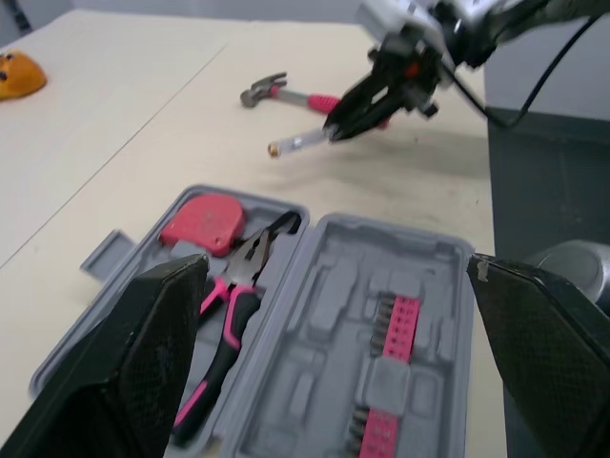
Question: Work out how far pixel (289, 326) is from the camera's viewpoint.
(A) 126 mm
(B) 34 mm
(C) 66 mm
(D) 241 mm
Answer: (D) 241 mm

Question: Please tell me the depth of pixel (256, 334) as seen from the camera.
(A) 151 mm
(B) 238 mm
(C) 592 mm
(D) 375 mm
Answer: (B) 238 mm

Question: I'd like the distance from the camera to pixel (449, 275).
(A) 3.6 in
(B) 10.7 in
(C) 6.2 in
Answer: (B) 10.7 in

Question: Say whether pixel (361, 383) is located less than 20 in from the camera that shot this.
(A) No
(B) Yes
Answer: (B) Yes

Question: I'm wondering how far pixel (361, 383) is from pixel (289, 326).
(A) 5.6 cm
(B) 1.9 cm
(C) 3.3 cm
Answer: (A) 5.6 cm

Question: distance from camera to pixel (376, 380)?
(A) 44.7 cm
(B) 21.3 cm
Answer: (B) 21.3 cm

